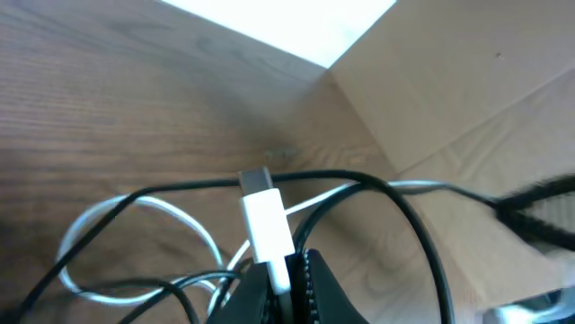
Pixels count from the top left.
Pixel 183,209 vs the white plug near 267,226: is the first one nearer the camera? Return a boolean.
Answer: false
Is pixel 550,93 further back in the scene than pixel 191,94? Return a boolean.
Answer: true
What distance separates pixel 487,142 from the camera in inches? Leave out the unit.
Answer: 28.5
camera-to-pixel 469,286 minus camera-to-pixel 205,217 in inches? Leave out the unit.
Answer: 17.8
